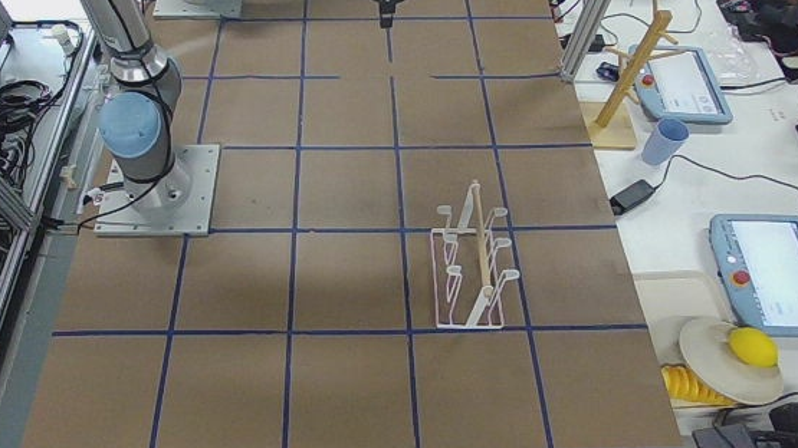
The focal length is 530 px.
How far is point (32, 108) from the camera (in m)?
2.257
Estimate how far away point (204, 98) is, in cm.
138.7
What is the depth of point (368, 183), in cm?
124.7
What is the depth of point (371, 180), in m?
1.253
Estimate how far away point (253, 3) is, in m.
1.577
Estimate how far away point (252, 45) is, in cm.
149.0
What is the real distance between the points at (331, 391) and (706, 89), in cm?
132.5
